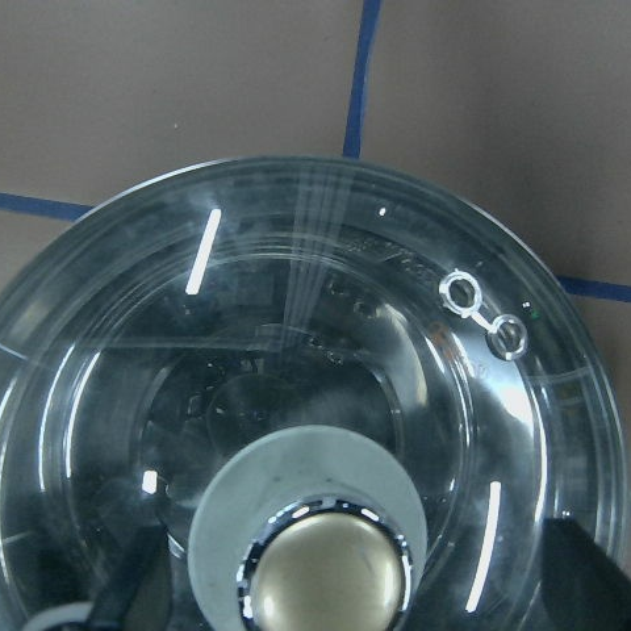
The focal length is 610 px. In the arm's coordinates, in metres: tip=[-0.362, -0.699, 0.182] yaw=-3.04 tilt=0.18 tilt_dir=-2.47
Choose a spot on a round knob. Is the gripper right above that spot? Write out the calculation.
Round knob: at (329, 575)
Spot straight below the gripper: (351, 535)
Offset right in the picture ≈ -0.007 m
Offset up in the picture ≈ -0.004 m
Picture right, in the arm's axes = (cos(yaw), sin(yaw)) = (cos(-3.04), sin(-3.04)) = (-0.995, -0.101)
Picture up, in the arm's axes = (-sin(yaw), cos(yaw)) = (0.101, -0.995)
Move = offset right × picture right + offset up × picture up = -0.007 × (-0.995, -0.101) + (-0.004) × (0.101, -0.995) = (0.007, 0.005) m
Goal = tip + move = (-0.362, -0.699) + (0.007, 0.005) = (-0.355, -0.694) m
Length of the move = √(0.007² + 0.005²) = 0.009 m
Lined up (within 0.02 m)? 0.009 < 0.02, so yes
